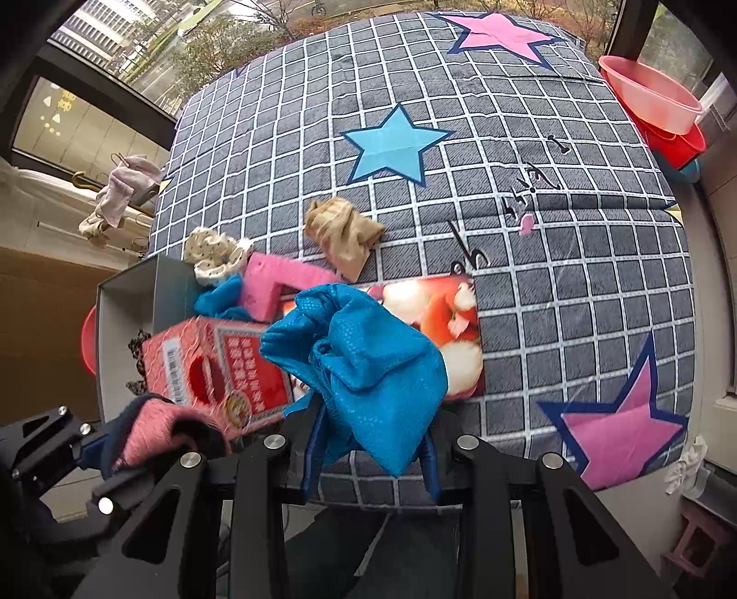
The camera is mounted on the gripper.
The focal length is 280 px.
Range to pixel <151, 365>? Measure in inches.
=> around 6.3 in
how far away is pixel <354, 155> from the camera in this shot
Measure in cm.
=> around 29.5 cm
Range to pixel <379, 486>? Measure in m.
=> around 0.245 m
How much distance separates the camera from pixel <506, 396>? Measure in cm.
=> around 23.3 cm
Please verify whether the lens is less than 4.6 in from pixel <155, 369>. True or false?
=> false
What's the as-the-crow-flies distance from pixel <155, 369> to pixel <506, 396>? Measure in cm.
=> around 29.1 cm
